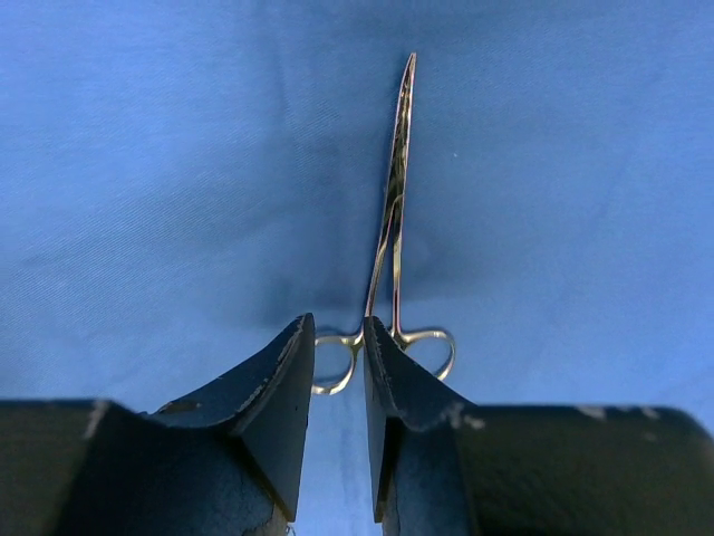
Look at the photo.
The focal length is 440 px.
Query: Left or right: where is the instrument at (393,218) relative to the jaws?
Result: right
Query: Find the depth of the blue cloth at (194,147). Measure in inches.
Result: 5.0 inches
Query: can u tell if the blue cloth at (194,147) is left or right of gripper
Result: left
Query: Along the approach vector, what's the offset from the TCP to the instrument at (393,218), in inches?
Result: 1.0 inches
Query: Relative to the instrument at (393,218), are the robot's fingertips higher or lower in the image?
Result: lower
